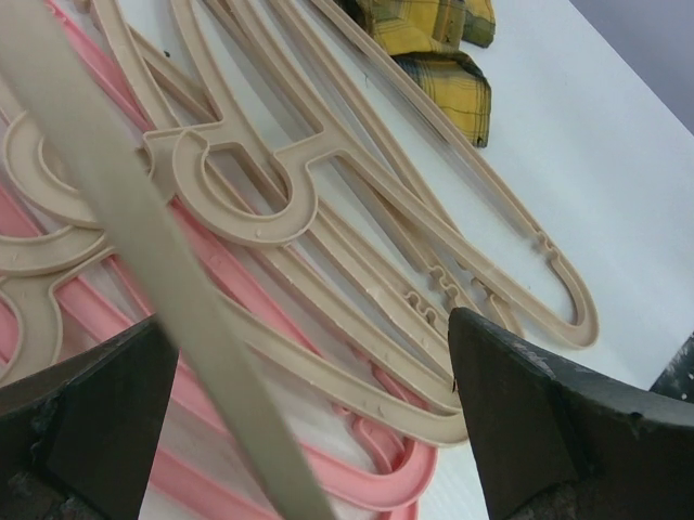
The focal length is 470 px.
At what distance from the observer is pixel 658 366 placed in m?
0.357

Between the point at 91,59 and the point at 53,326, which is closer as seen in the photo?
the point at 53,326

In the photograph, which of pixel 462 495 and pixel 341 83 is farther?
pixel 341 83

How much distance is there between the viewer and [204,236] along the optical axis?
24.0 cm

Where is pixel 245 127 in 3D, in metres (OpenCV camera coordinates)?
(-0.061, -0.080, 0.280)

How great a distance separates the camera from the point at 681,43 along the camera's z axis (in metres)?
0.555

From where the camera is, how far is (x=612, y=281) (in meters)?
0.380

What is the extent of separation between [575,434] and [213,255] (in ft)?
0.642

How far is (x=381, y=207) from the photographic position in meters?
0.303

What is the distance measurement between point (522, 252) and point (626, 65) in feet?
1.165

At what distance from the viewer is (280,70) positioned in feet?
1.009

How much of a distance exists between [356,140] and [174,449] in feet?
0.687

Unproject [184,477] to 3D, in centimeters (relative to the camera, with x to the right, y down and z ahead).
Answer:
(-6.8, 9.1, 19.1)

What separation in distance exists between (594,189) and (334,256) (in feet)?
0.905

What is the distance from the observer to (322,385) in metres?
0.228

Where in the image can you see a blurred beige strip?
[124,217]

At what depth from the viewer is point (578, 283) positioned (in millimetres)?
358

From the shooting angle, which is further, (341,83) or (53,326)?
(341,83)
